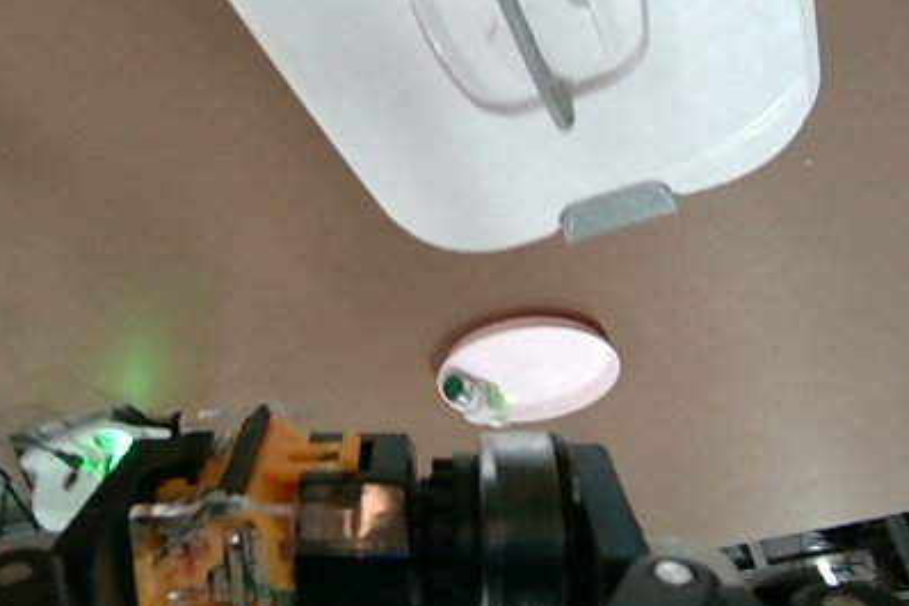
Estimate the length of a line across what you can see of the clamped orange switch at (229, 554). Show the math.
Real size ≈ 2.5 cm
Opposite edges: (131, 533), (294, 569)
Size in the image = sqrt((294 - 131)^2 + (569 - 533)^2) = 167 px
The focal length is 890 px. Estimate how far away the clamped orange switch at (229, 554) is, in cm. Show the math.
Distance = focal length * real size / size in the image = 890 * 2.5 / 167 = 13.3 cm
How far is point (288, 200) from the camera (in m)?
0.703
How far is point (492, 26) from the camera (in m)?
0.404
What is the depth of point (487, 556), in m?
0.125
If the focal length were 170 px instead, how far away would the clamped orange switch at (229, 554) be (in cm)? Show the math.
Distance = focal length * real size / size in the image = 170 * 2.5 / 167 = 2.5 cm
